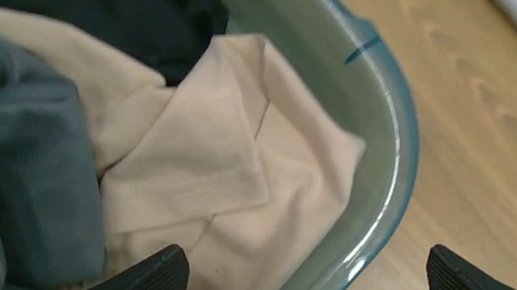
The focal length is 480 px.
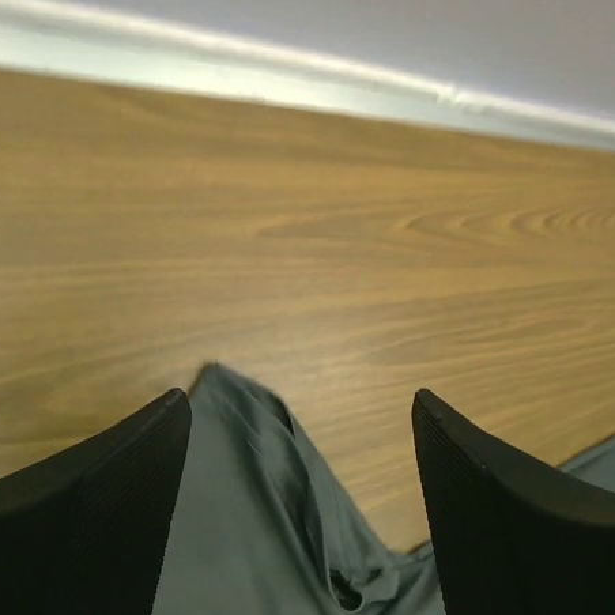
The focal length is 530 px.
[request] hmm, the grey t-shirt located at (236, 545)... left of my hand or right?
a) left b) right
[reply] a
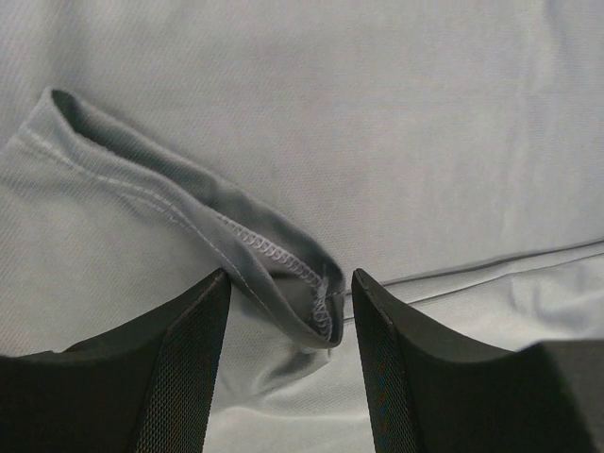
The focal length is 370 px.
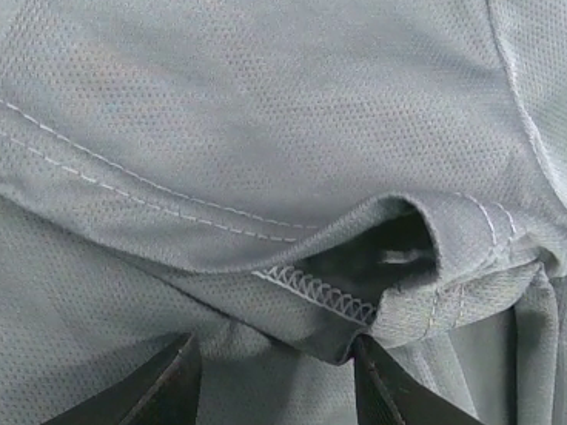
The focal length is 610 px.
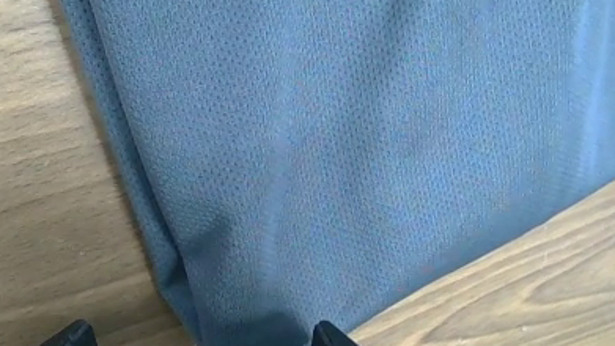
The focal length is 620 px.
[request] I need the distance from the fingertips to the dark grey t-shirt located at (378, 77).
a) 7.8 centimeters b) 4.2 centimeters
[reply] a
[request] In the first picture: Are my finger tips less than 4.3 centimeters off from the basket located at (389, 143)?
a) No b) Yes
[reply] a
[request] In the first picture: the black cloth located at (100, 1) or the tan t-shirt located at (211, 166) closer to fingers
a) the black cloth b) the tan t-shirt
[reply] b
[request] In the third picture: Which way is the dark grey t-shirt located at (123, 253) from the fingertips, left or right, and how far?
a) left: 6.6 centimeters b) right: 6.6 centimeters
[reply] a
